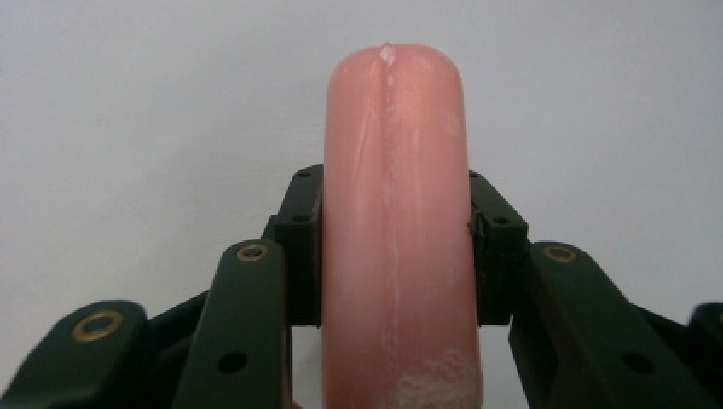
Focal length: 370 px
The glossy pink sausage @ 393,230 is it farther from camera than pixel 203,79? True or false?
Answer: False.
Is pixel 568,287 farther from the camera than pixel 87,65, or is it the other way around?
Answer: pixel 87,65
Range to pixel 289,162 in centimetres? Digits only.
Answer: 15.4
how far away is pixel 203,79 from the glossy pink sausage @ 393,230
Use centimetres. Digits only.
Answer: 13.9
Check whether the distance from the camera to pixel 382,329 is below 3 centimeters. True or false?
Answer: False.
